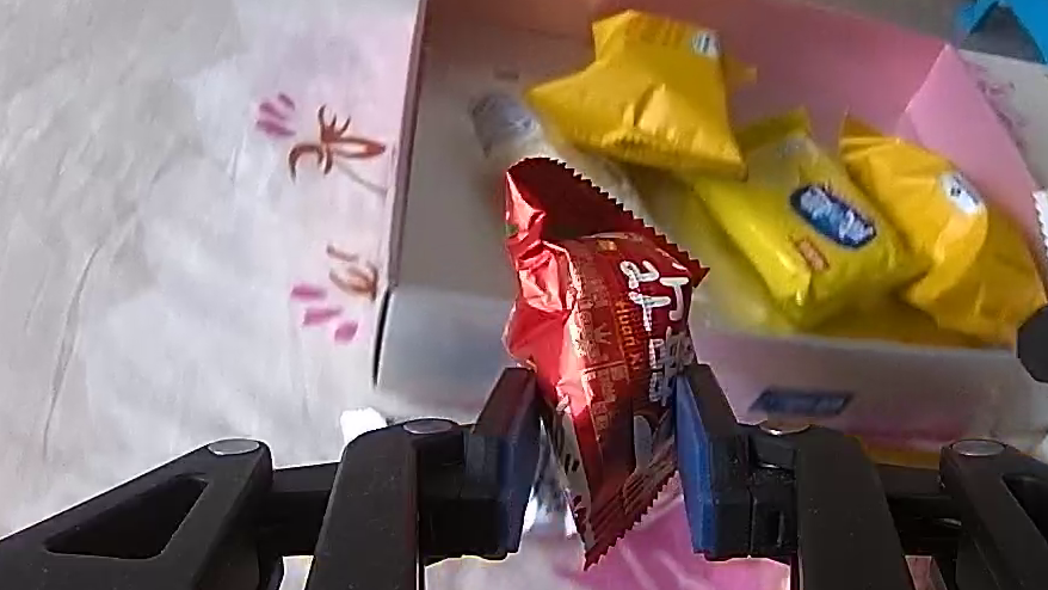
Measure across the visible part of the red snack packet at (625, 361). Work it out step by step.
Real span: about 3.0 cm
Opposite edges: (519, 361), (693, 362)
Span in pixels = sqrt((693 - 519)^2 + (362 - 361)^2) = 174 px
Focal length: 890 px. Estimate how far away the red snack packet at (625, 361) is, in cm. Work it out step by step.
Distance from the camera = focal length * real span / span in pixels = 890 * 3.0 / 174 = 15.3 cm
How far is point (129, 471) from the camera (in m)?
0.200
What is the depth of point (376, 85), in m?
0.338
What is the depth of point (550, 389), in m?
0.144
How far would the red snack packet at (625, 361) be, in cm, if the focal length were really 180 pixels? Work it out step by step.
Distance from the camera = focal length * real span / span in pixels = 180 * 3.0 / 174 = 3.1 cm
